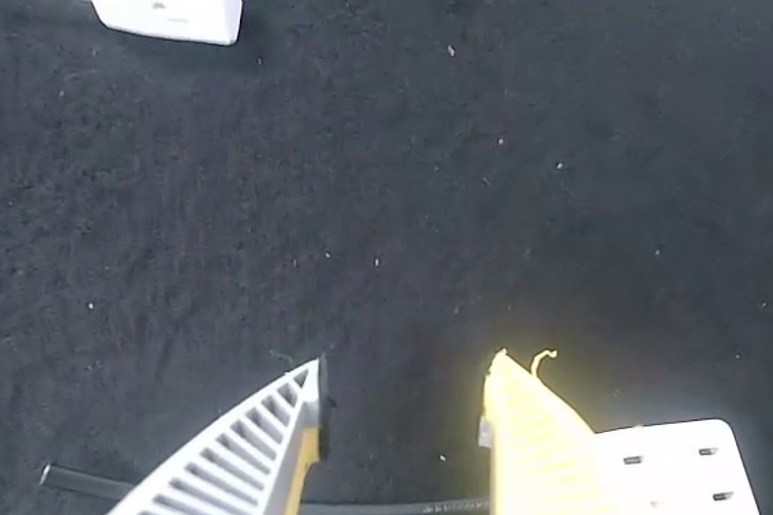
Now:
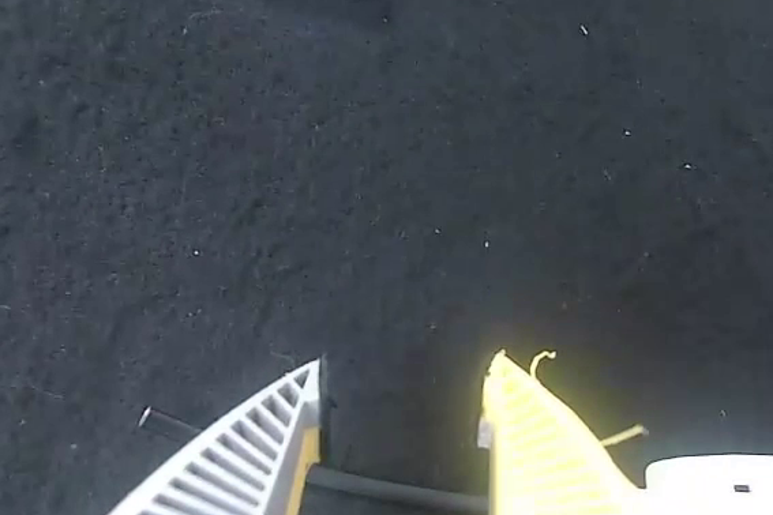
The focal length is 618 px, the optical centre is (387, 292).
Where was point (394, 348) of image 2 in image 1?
hidden
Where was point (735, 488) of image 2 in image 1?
[622, 458]
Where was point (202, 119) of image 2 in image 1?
[86, 175]
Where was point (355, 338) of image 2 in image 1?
[257, 368]
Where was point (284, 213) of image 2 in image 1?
[175, 256]
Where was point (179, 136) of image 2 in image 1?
[64, 195]
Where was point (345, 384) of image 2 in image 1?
hidden
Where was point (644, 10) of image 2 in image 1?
[504, 25]
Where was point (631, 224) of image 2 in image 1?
[511, 225]
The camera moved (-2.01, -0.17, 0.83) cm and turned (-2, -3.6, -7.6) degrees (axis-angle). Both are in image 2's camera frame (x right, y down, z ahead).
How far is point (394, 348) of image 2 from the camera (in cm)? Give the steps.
Match in image 1: hidden, so can't triangulate
Depth ≈ 17.9 cm
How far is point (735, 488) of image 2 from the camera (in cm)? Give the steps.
Match in image 1: (622, 458)
Lens distortion: small
With the camera's turn undone = (622, 458) rotated by (2, 3.6, 7.6) degrees = (642, 472)
Parallax in x = 642 - 735 = -93 px
Pixels from centre = 642 - 387 = 255 px
Depth = (focal length · move right - pixels from centre · move ahead) / parallax = (618 · (-2.01) - 255 · 0.83) / (-93) = (-1242.18 - 211.65) / (-93) = -1453.83 / (-93) = 15.6 cm
